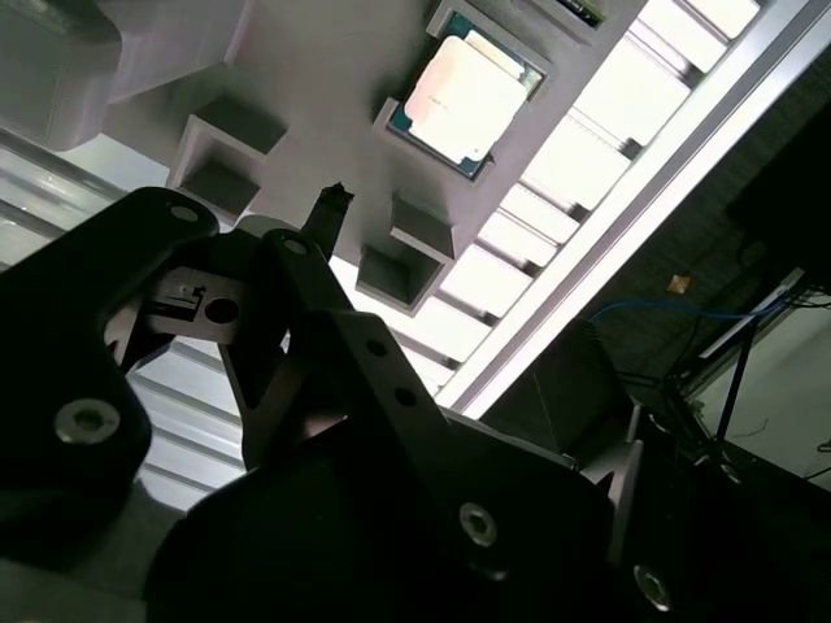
Q: 20 millimeters of clearance, enough for the cpu seen at x=468, y=85? (yes/no)
A: no
Q: Find the distance between the cpu seen at x=468, y=85 and the camera. No need to be exact.
A: 216 millimeters
